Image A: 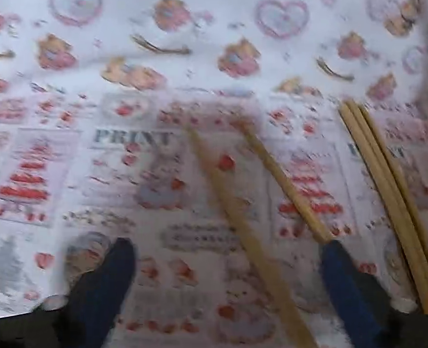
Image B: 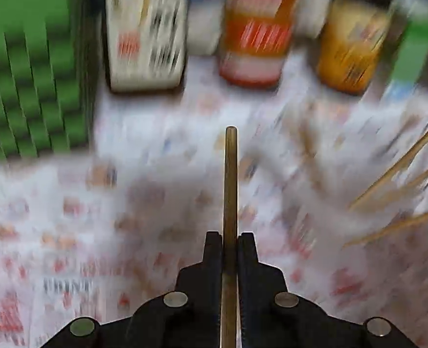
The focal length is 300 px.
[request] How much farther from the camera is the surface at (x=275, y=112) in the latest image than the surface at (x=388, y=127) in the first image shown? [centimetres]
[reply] 3.9 centimetres
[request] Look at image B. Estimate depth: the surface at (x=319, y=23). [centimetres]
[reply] 25.9 centimetres
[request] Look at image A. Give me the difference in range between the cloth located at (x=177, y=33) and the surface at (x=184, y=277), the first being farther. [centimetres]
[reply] 4.0 centimetres
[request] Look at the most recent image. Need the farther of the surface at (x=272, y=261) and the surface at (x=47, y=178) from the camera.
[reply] the surface at (x=272, y=261)
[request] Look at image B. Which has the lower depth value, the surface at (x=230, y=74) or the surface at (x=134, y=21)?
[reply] the surface at (x=134, y=21)
